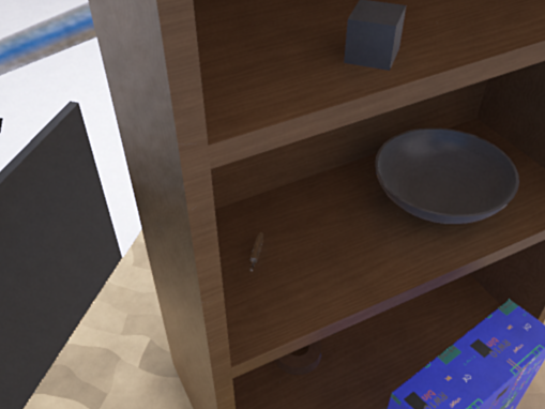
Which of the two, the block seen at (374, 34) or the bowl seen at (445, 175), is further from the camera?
the bowl
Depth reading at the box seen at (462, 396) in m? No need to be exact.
around 0.54 m
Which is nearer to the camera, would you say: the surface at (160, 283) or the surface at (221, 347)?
the surface at (221, 347)
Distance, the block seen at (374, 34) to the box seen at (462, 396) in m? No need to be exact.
around 0.35 m
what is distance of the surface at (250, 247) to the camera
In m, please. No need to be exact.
around 0.60 m
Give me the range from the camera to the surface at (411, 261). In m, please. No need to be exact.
around 0.59 m
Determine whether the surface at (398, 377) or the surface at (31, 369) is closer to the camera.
the surface at (398, 377)
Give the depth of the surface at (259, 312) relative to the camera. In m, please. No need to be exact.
around 0.54 m
